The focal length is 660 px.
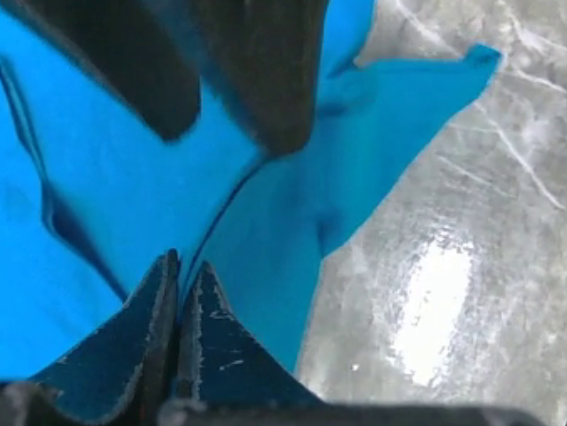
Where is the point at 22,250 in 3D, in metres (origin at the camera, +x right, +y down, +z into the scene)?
(-0.108, 0.016, 0.263)

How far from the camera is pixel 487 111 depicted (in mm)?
254

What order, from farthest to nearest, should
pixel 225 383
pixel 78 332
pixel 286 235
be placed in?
1. pixel 78 332
2. pixel 286 235
3. pixel 225 383

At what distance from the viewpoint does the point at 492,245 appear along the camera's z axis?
257mm

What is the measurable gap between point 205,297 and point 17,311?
181 millimetres

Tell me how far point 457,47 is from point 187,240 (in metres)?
0.127

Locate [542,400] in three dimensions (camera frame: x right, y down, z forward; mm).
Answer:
(97, 71, 261)

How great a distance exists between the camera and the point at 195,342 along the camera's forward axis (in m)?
0.094

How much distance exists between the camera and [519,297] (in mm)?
259

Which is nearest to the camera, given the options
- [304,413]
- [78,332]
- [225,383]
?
[304,413]

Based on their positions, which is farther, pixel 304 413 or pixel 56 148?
pixel 56 148

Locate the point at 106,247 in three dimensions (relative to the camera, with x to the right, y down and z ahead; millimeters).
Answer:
(-73, 14, 264)

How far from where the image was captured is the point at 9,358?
10.56 inches

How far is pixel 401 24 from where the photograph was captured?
0.829 ft

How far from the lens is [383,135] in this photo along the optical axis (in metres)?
0.249

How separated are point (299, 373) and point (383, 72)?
121 mm

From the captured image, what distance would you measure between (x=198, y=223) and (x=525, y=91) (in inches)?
5.25

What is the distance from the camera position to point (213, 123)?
258mm

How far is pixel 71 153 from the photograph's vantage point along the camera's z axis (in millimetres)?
262

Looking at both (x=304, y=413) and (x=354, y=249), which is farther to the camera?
(x=354, y=249)

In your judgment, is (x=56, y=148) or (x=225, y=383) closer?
(x=225, y=383)

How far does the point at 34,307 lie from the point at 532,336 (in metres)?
0.197
